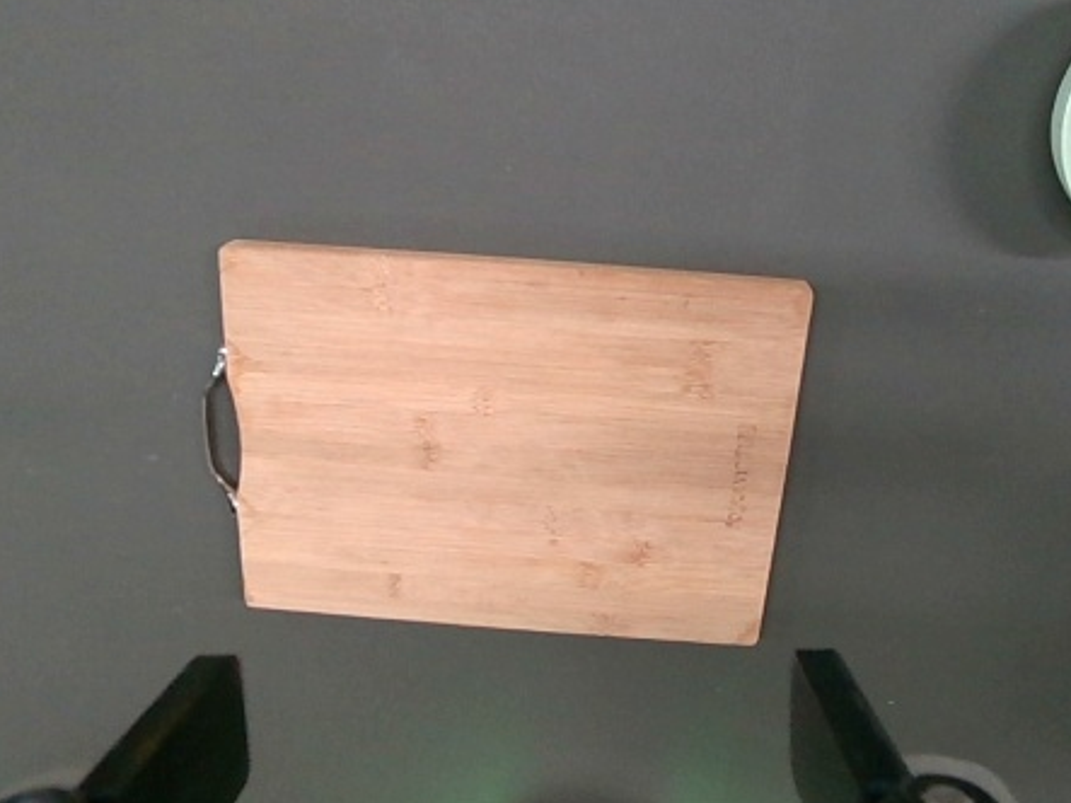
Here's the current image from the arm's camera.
In the real world, how wide is the cutting board in centimetres? Format: JSON Answer: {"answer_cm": 33}
how far away is the cutting board from the camera in this shot
Use centimetres. Format: JSON Answer: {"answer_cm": 55}
